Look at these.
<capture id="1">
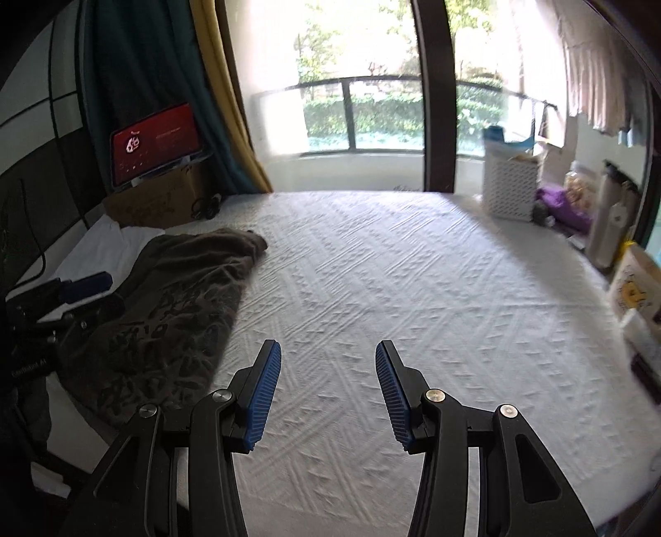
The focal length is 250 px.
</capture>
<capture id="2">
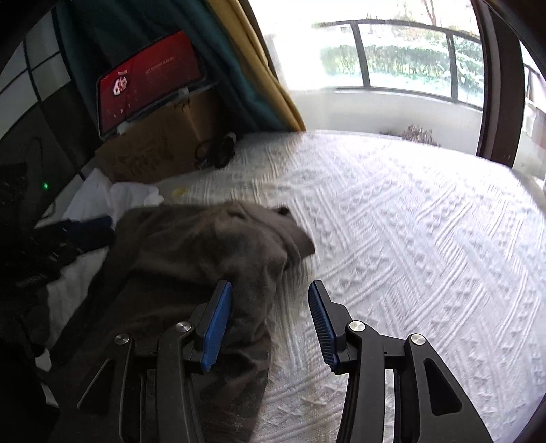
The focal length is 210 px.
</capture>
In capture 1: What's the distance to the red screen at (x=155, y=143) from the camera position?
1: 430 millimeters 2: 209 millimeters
1
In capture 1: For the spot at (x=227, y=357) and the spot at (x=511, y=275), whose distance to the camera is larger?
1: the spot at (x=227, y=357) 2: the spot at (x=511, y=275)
2
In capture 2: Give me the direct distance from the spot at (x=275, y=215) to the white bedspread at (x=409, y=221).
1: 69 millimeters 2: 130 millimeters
2
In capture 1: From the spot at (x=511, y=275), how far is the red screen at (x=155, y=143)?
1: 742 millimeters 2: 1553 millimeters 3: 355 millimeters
1
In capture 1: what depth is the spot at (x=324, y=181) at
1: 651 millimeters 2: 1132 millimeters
1
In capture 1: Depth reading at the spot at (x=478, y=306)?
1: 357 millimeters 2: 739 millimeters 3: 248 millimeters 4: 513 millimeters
3
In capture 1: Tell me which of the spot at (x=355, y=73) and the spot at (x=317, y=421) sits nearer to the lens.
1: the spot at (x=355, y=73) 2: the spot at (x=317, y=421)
2
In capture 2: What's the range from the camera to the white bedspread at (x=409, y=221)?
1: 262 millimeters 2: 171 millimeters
2
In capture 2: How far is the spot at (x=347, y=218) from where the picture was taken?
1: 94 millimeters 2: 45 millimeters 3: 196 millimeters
3
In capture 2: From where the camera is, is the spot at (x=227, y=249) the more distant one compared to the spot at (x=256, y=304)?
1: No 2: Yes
2
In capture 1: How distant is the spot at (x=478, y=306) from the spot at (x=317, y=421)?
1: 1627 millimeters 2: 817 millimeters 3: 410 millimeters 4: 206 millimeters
4
